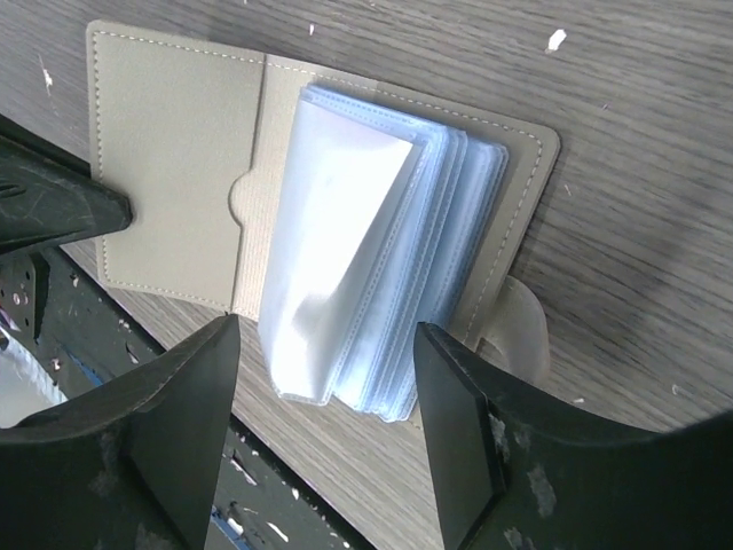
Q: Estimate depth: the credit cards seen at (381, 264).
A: Approximately 5.8 inches
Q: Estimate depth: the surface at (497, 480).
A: Approximately 3.0 inches
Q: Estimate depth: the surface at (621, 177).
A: Approximately 5.0 inches
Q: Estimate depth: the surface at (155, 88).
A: Approximately 6.5 inches
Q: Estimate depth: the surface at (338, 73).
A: Approximately 6.4 inches
